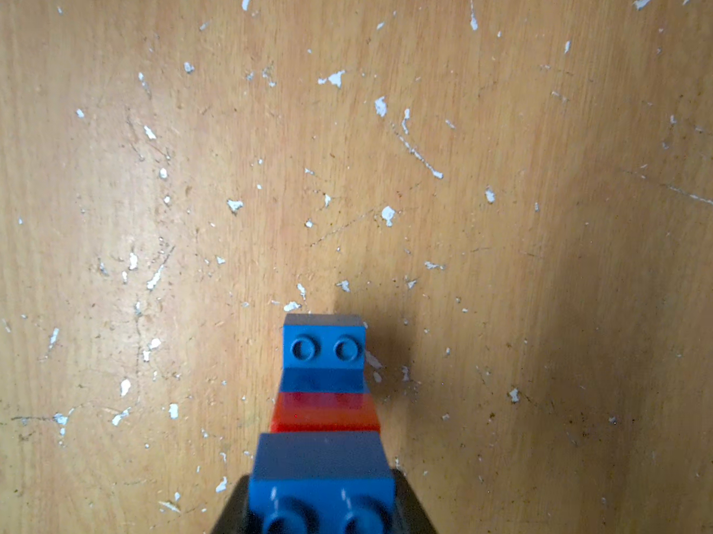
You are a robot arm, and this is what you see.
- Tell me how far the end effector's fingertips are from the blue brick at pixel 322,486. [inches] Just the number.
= 0.9
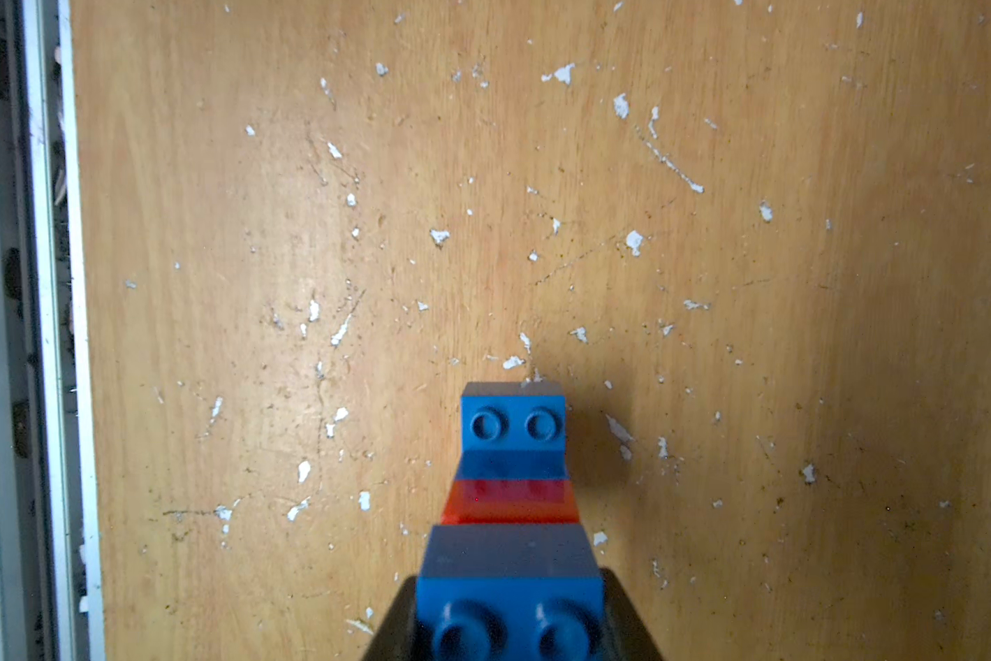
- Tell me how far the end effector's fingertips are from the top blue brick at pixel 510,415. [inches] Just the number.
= 1.9
